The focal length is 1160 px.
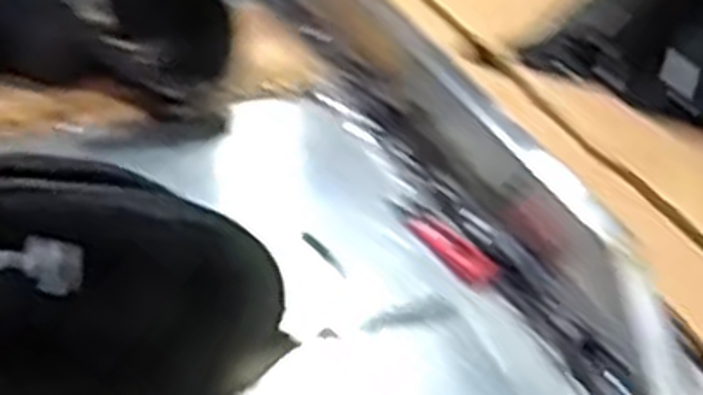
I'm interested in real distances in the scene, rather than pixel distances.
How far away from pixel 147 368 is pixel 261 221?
0.455 feet

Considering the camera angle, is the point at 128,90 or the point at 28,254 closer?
the point at 28,254

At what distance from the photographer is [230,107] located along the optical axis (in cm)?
86.2

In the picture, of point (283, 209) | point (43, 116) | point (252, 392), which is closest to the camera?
point (252, 392)

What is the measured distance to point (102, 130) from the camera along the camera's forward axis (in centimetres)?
84.6

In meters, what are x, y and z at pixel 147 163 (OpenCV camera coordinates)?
(-0.143, -0.024, 0.813)

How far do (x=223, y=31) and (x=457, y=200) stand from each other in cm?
23.5

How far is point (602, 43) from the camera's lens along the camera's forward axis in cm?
85.8

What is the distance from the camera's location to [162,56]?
904mm

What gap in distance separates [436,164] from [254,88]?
16.5cm

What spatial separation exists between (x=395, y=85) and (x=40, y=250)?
32.0cm

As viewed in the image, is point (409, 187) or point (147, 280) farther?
point (409, 187)

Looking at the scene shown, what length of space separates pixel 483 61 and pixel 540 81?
0.173 feet

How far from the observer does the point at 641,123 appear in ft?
2.638

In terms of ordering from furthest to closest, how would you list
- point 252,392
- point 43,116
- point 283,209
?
point 43,116 → point 283,209 → point 252,392

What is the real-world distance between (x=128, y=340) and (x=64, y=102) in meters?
0.277

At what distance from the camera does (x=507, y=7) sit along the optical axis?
40.95 inches

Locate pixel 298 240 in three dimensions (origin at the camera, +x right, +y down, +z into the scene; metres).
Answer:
(-0.033, 0.027, 0.729)

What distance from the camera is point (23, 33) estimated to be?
34.34 inches

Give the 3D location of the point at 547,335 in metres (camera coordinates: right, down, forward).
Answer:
(0.112, 0.079, 0.664)

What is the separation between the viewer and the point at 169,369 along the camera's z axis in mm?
632

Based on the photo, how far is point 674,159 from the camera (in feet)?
2.527

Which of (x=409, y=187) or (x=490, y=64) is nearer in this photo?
(x=409, y=187)
